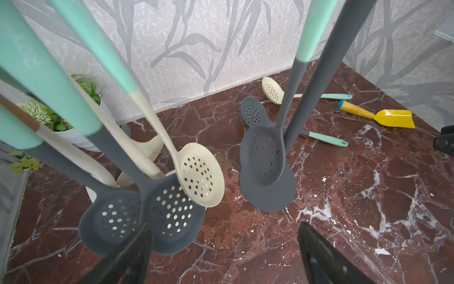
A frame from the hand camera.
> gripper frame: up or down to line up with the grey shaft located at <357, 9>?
Up
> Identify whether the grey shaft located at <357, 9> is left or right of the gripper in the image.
Right
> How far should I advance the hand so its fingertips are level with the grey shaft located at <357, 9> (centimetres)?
Approx. 8.7 centimetres
